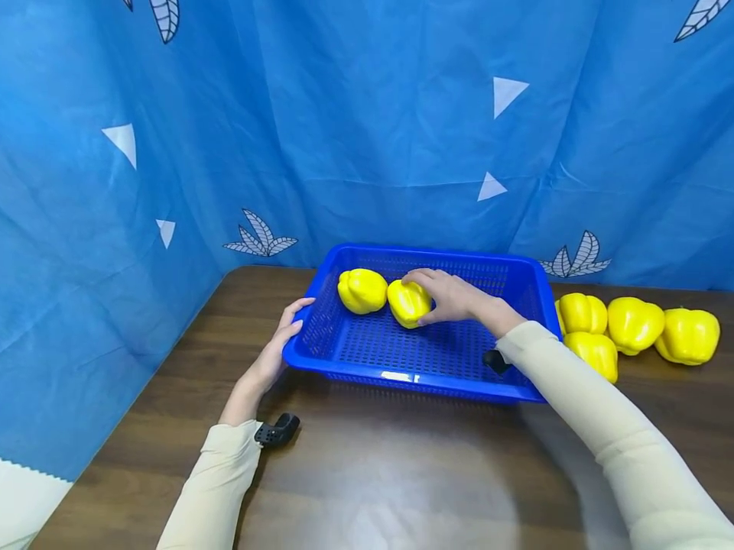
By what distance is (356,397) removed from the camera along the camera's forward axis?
1.665 feet

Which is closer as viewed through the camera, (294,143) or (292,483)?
(292,483)

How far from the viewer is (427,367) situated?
1.725 feet

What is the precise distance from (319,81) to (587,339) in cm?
52.1

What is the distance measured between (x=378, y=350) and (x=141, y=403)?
35.6 centimetres

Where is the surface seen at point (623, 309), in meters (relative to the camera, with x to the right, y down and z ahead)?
(0.389, 0.057, 0.517)

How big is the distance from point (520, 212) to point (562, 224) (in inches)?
2.65

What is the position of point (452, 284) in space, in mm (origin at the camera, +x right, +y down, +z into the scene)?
(123, 14, 500)

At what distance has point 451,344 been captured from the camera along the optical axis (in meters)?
0.553

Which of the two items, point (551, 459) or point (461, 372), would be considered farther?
point (461, 372)

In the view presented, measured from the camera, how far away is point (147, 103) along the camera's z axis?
1.573 feet

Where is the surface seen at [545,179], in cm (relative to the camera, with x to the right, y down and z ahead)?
(27.4, -16.2, 52.7)

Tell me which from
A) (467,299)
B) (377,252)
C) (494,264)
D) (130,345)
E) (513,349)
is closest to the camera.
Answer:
(513,349)

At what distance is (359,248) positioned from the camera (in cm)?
62.3

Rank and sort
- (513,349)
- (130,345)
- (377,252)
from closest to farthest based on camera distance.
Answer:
1. (513,349)
2. (130,345)
3. (377,252)

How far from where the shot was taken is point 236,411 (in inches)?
16.70

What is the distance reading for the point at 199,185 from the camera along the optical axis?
1.976 ft

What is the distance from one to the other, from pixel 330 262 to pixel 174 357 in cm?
30.3

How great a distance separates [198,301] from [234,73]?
0.405 metres

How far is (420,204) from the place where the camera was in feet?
1.865

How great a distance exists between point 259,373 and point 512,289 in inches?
16.04

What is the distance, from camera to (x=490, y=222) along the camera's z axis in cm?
59.4

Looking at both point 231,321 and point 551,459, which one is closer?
point 551,459
